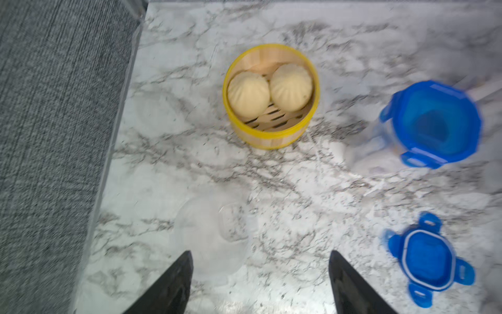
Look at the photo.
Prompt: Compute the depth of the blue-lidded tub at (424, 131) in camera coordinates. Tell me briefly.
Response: Looks like 0.178 m.

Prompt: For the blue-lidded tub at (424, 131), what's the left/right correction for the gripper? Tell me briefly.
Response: About 0.170 m right, I think.

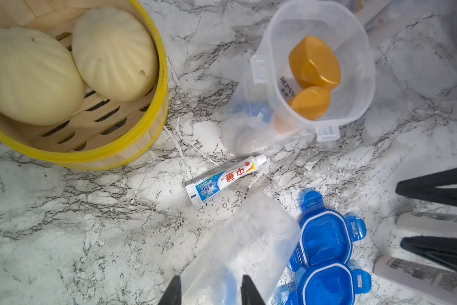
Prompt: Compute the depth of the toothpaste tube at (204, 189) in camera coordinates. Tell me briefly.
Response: Looks like 0.229 m.

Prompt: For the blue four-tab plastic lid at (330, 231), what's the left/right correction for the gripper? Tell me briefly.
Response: About 0.168 m right, I think.

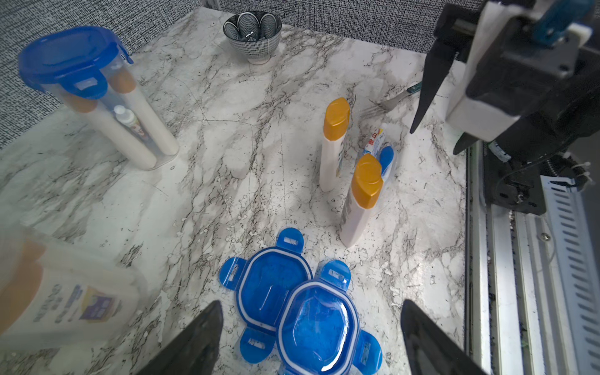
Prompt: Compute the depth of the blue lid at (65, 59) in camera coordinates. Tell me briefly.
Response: Looks like 0.194 m.

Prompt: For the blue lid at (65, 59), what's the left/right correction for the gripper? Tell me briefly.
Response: About 0.223 m left, I think.

